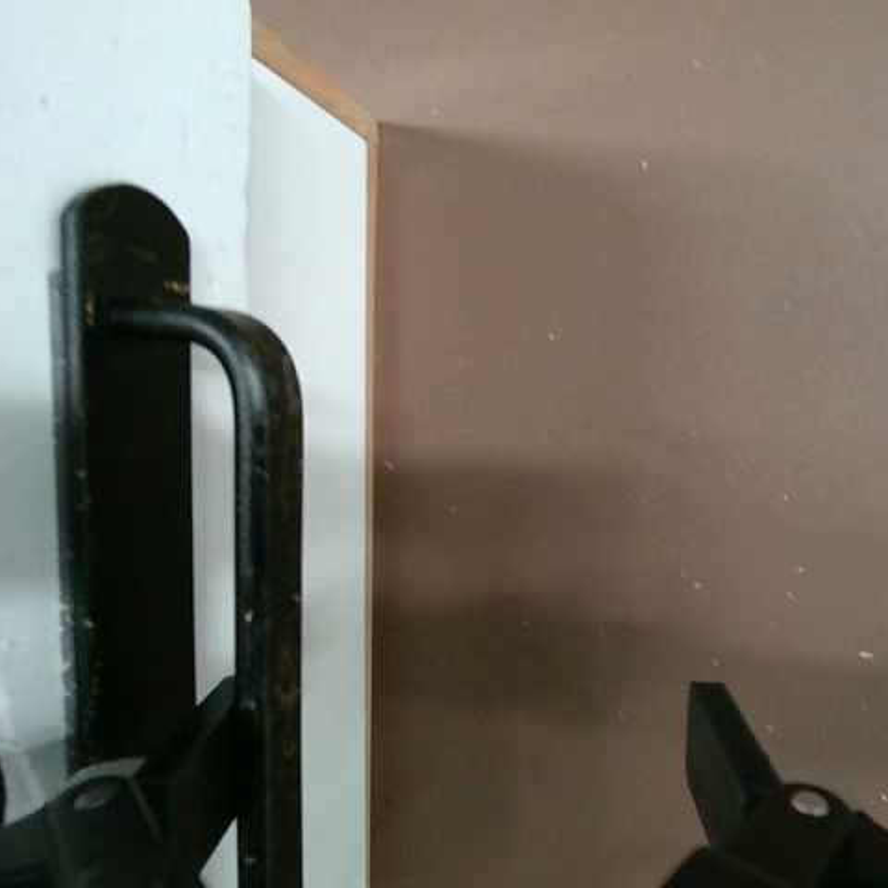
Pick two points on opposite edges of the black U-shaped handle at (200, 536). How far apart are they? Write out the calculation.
Actual size ≈ 4.4 cm
Edges: (61, 536), (298, 536)
Apparent size = 298 − 61 = 237 px
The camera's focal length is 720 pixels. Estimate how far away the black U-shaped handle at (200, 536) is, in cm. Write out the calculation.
Depth = focal length × actual size ÷ apparent size = 720 × 4.4 ÷ 237 = 13.4 cm
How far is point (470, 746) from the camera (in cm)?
29.0
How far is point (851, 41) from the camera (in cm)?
23.4
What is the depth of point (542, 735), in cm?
28.1
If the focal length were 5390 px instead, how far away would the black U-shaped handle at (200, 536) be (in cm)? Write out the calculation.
Depth = focal length × actual size ÷ apparent size = 5390 × 4.4 ÷ 237 = 100.1 cm
